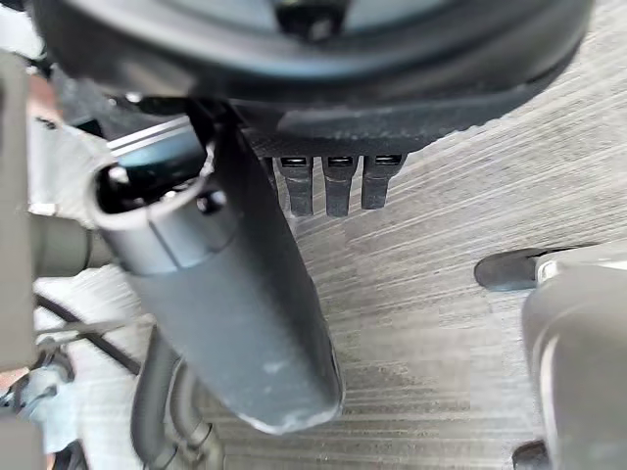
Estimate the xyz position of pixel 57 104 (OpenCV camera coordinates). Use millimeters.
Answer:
(-45, -23, 51)

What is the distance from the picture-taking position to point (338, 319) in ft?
2.30

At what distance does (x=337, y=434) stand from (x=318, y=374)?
747 mm

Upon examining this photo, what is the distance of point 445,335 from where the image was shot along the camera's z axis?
0.58 metres

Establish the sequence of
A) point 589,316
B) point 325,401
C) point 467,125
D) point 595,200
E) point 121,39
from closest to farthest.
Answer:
point 121,39 → point 467,125 → point 325,401 → point 589,316 → point 595,200

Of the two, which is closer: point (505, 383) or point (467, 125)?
point (467, 125)

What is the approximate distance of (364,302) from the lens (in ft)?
2.19

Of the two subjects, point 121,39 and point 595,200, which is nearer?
point 121,39

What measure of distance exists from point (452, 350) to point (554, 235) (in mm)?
273

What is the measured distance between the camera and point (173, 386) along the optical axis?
0.43 m

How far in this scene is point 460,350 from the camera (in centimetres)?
56.7

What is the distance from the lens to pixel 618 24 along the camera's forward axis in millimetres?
462

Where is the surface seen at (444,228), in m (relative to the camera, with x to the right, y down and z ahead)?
(0.251, -0.021, 0.587)

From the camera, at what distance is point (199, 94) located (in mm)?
45

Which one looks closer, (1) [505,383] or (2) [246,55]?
(2) [246,55]

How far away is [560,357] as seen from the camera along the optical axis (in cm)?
19.5

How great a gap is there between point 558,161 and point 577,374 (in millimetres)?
454

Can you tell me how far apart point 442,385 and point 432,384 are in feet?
0.06

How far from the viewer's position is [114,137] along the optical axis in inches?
1.96

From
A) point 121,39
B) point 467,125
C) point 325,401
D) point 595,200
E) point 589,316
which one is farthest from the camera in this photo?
point 595,200

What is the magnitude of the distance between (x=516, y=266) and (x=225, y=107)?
0.56 m

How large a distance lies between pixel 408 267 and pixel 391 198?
15.4 centimetres

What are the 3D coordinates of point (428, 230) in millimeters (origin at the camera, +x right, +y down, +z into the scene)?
(225, -17, 602)
